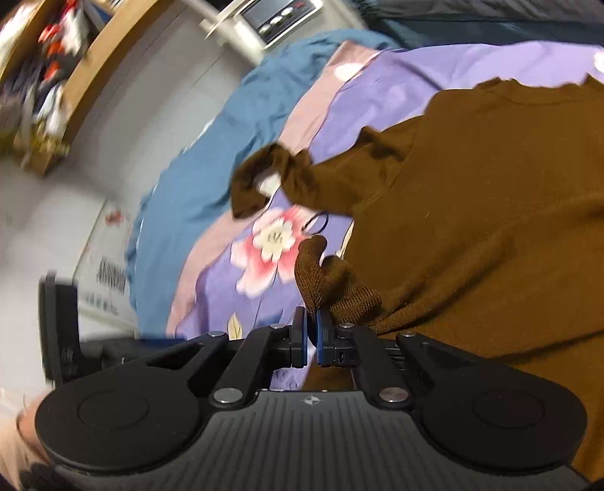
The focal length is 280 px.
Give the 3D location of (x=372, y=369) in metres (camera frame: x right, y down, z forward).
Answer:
(0.016, 0.032, 0.067)

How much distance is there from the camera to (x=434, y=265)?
9.46 inches

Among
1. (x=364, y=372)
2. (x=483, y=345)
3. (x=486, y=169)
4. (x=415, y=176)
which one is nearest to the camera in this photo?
(x=364, y=372)

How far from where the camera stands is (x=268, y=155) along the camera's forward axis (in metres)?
0.460

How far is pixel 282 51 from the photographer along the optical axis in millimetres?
628

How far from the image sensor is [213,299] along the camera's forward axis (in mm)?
397

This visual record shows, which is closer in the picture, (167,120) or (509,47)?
(509,47)

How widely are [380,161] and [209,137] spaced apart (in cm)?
47.5

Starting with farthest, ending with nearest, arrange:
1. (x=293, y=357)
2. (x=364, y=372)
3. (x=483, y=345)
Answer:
(x=483, y=345) > (x=293, y=357) > (x=364, y=372)

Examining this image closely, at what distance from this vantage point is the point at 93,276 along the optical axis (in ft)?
2.325

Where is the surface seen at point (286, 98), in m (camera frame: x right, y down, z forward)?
(-0.051, -0.315, 0.558)

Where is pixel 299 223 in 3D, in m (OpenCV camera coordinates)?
(-0.014, -0.029, 0.391)

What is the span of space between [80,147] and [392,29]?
1.466m

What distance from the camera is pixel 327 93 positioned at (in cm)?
50.7

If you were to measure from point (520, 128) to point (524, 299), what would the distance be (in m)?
0.191

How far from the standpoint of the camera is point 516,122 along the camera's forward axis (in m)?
0.236

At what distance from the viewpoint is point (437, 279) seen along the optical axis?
23.5 centimetres

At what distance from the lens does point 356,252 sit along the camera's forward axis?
308mm

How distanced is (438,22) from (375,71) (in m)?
0.595

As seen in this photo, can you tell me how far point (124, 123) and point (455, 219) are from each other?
131.1cm

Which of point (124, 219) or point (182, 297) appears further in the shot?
point (124, 219)

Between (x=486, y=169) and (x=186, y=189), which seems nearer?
(x=486, y=169)

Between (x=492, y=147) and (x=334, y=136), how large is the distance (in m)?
0.262
